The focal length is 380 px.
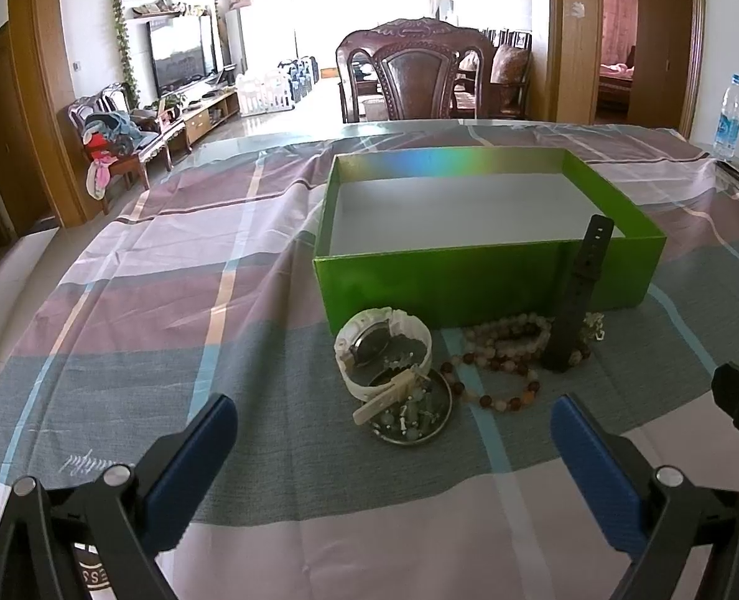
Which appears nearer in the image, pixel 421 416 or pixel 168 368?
pixel 421 416

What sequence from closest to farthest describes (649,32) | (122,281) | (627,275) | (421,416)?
1. (421,416)
2. (627,275)
3. (122,281)
4. (649,32)

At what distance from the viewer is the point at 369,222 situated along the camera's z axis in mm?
406

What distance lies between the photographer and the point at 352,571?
0.530ft

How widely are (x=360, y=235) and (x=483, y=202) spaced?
0.15m

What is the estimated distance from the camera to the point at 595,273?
0.705 feet

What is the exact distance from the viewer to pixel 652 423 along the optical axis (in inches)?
7.75

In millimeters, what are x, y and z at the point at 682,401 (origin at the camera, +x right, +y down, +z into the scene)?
(226, 77, 202)

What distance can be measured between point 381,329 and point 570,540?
177 mm

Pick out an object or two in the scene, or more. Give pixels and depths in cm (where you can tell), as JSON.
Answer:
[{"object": "white watch", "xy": [384, 344], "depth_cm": 25.5}, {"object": "bead bracelet", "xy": [496, 372]}, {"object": "green box", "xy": [486, 281], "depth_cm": 25.6}]

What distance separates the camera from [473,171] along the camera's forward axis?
1.328 feet

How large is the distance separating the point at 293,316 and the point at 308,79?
5.16 metres

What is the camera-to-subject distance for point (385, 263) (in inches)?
9.67

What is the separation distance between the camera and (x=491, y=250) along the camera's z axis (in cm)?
23.8

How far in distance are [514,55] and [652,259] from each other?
255.4 cm

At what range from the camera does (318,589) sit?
0.15 meters

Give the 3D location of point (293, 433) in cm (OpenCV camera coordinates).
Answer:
(-4.9, 8.4, 22.9)

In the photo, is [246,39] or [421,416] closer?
[421,416]
